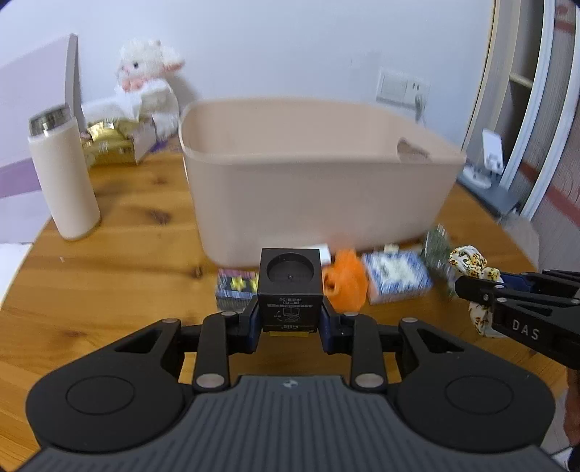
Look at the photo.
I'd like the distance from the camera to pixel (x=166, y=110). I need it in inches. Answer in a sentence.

Looking through the camera, pixel (x=166, y=110) is about 19 inches away.

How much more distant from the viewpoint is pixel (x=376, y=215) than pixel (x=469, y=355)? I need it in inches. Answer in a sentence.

Pixel (x=376, y=215) sits deeper in the scene than pixel (x=469, y=355), by 7 inches.

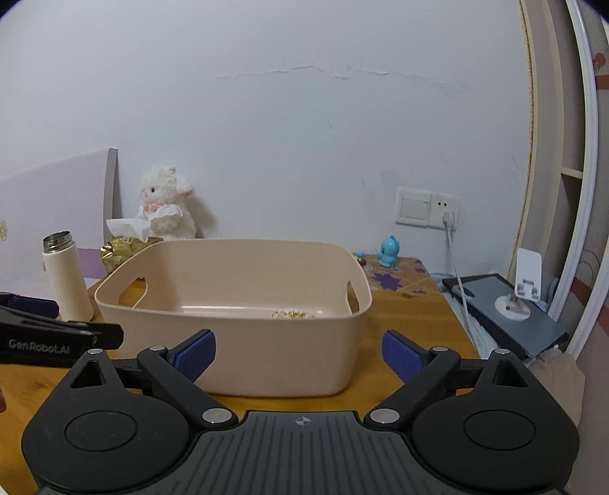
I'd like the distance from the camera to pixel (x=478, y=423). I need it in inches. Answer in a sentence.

Looking through the camera, pixel (x=478, y=423) is about 2 inches away.

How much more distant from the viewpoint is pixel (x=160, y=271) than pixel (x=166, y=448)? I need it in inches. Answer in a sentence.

Pixel (x=160, y=271) sits deeper in the scene than pixel (x=166, y=448), by 14 inches.

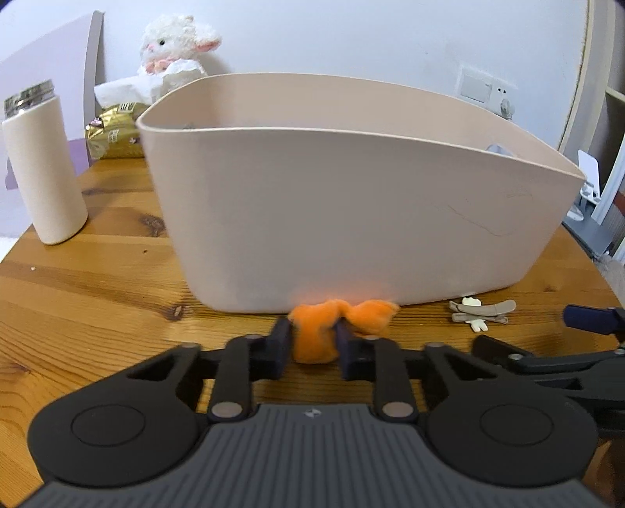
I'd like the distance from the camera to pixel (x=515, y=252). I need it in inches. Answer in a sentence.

Looking through the camera, pixel (x=515, y=252) is about 6 inches away.

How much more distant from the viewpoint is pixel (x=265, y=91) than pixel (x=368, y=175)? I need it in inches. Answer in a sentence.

Pixel (x=265, y=91) sits deeper in the scene than pixel (x=368, y=175), by 6 inches.

